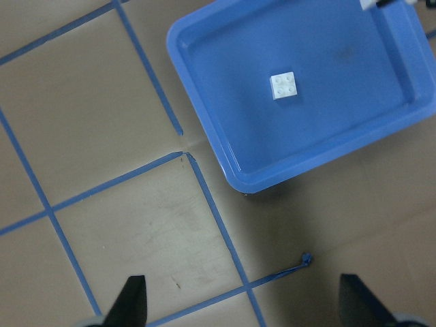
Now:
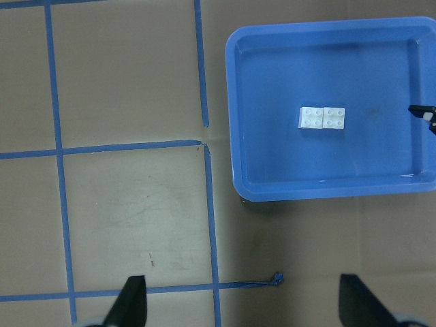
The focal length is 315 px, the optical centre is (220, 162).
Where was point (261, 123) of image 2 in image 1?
[234, 111]
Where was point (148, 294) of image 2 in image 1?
[184, 316]
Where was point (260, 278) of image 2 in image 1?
[290, 264]
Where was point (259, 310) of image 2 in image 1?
[299, 295]
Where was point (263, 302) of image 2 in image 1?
[300, 286]
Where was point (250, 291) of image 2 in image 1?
[284, 280]
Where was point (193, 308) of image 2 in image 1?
[234, 316]
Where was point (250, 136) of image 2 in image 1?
[228, 128]
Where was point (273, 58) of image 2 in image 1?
[222, 40]
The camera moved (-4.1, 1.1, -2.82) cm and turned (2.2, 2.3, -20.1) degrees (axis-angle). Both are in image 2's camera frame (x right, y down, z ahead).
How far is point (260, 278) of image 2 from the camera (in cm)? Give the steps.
Same point in image 1: (290, 264)
Lens distortion: small
Corrected for the turn = (290, 264) rotated by (-2.2, -2.3, 20.1) degrees = (236, 293)
Parallax in x = 236 − 260 = -24 px
Pixels from centre = 236 − 220 = 16 px
Depth = (focal length × move right − pixels from centre × move ahead) / parallax = (315 × (-4.1) − 16 × (-2.82)) / (-24) = (-1291.5 − (-45.12)) / (-24) = -1246.38 / (-24) = 51.9 cm
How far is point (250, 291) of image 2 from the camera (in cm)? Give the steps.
Same point in image 1: (284, 280)
Lens distortion: small
Corrected for the turn = (284, 280) rotated by (-2.2, -2.3, 20.1) degrees = (225, 306)
Parallax in x = 225 − 250 = -25 px
Pixels from centre = 225 − 220 = 5 px
Depth = (focal length × move right − pixels from centre × move ahead) / parallax = (315 × (-4.1) − 5 × (-2.82)) / (-25) = (-1291.5 − (-14.1)) / (-25) = -1277.4 / (-25) = 51.1 cm
